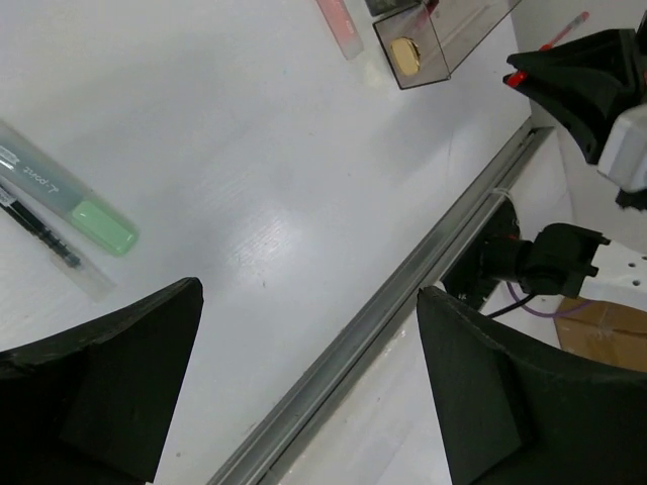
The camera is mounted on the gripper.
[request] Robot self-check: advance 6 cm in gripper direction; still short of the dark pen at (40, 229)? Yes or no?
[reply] Yes.
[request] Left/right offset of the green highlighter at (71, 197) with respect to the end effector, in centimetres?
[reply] Left 16.2 cm.
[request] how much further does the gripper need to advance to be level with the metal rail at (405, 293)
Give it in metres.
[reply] Approx. 0.193 m.
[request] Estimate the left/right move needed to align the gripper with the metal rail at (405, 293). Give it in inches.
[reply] Right 4.3 in.
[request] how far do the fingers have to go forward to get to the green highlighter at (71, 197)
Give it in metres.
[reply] Approx. 0.107 m.
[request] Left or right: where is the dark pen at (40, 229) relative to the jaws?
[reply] Left.
